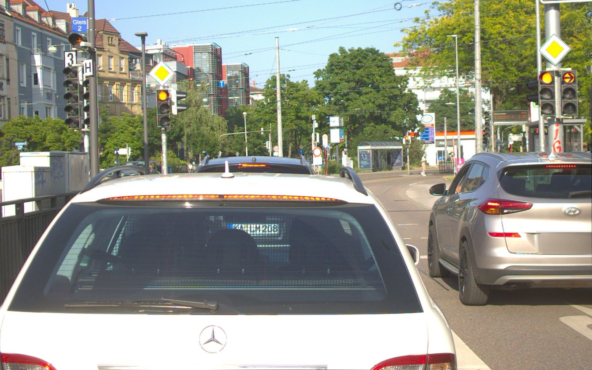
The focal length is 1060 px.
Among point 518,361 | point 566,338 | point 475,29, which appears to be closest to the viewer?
point 518,361

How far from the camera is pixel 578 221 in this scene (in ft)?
34.0

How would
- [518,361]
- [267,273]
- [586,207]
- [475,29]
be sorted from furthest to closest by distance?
[475,29] → [586,207] → [518,361] → [267,273]

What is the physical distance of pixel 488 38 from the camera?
6629cm

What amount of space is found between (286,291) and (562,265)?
24.7ft

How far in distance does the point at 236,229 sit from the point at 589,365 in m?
5.32

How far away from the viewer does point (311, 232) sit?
3.60 meters

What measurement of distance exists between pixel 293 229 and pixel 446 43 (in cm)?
6738

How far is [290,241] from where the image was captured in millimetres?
3480

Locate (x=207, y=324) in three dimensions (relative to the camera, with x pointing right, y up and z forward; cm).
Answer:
(-27, -45, 334)

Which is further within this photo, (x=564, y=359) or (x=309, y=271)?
(x=564, y=359)

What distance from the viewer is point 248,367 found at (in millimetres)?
3320

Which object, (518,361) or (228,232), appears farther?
(518,361)

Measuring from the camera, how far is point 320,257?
3.55 metres

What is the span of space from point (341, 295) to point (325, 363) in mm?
529

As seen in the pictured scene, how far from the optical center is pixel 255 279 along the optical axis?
3407 millimetres

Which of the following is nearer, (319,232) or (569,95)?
(319,232)

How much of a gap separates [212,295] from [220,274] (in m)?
0.07

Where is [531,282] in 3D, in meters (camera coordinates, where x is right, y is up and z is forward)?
(2.34, -0.99, 10.44)

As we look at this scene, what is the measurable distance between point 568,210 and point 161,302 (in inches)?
300

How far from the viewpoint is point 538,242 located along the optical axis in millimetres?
10420

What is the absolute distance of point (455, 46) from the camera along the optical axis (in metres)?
68.2

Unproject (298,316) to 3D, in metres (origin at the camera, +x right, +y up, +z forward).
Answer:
(0.01, -0.43, 3.39)
